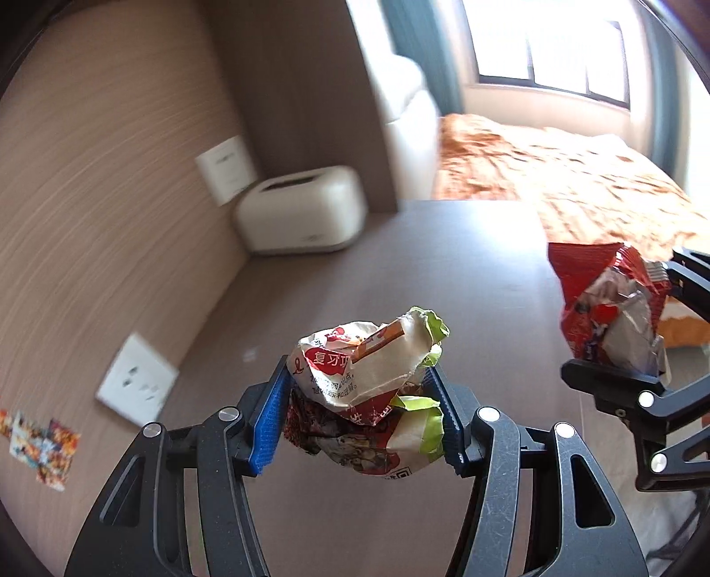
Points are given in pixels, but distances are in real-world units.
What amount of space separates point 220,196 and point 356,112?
22.3 centimetres

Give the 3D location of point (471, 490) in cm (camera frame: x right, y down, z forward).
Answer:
(8.1, 13.5, 14.2)

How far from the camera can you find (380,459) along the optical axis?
0.078 metres

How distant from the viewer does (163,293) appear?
26.8 centimetres

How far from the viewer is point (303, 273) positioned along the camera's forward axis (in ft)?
1.160

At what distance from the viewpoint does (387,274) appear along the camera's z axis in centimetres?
31.5

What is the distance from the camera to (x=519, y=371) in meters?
0.194

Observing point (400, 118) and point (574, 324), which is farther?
point (400, 118)

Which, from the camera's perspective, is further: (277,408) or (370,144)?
(370,144)

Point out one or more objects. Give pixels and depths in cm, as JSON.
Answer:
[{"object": "crumpled white-and-green wrapper", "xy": [368, 391], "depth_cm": 8.0}]

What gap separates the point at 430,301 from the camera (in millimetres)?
271

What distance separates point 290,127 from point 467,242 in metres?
0.301

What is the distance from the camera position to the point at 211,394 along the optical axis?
250 mm

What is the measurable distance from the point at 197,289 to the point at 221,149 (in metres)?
0.206

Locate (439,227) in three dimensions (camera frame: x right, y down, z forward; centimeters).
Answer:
(11.7, -9.7, 35.7)

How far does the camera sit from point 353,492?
16.2 centimetres

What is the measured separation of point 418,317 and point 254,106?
0.414 metres

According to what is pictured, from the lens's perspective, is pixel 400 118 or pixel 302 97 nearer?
pixel 302 97
